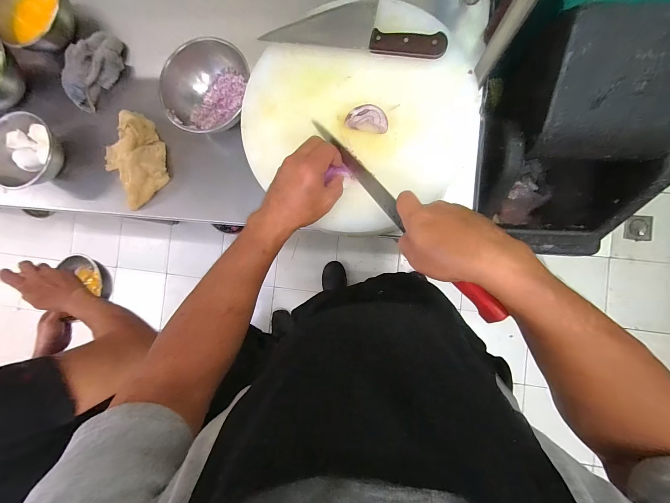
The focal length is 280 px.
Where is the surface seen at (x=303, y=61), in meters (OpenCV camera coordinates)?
(-0.050, -0.302, 0.448)

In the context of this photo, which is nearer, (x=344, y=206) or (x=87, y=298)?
(x=344, y=206)

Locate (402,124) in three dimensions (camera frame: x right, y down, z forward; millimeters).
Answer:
(103, -194, 432)

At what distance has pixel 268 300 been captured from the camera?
139.2 cm

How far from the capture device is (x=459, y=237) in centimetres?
27.0

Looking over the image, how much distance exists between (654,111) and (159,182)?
89.1 centimetres

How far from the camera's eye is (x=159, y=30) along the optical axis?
2.053 feet

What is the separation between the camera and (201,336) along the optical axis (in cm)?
30.0

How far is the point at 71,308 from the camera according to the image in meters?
0.61

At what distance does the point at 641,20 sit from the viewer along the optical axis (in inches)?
15.04

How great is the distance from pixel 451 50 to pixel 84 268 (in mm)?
994

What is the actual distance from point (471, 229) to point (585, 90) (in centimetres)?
37.0

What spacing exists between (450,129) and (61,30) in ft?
2.72

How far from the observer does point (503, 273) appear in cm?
25.2

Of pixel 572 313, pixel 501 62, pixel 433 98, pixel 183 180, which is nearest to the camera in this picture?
pixel 572 313

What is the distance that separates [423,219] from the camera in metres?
0.29

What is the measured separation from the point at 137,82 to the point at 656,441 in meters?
0.97

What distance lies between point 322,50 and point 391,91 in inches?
5.07

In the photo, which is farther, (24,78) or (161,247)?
(161,247)

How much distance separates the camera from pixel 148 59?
636 millimetres

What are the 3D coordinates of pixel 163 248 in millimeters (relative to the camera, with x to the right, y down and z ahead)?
(-970, -19, 1598)

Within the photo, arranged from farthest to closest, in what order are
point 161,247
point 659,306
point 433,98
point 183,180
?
1. point 161,247
2. point 659,306
3. point 183,180
4. point 433,98

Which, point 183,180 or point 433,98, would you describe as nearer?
point 433,98
